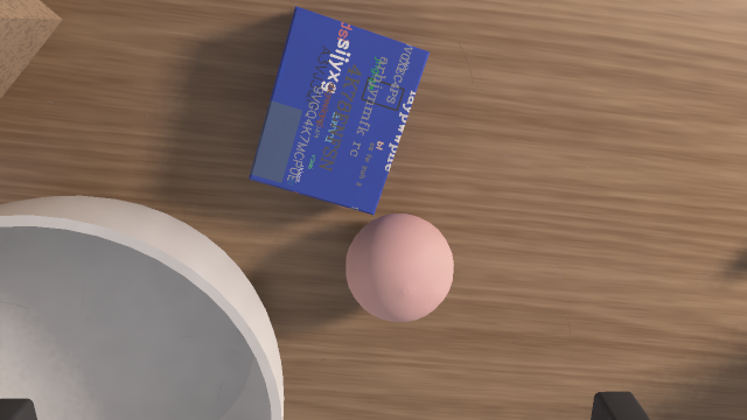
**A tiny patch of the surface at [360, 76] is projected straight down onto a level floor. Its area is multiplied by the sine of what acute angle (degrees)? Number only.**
90

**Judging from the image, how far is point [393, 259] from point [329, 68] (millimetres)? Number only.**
71

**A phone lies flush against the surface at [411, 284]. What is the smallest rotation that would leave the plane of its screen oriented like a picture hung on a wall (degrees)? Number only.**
81

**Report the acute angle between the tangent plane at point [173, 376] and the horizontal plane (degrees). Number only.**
0

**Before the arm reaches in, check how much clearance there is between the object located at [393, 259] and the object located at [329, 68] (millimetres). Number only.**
5

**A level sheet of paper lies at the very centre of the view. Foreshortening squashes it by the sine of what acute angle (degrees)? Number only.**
72

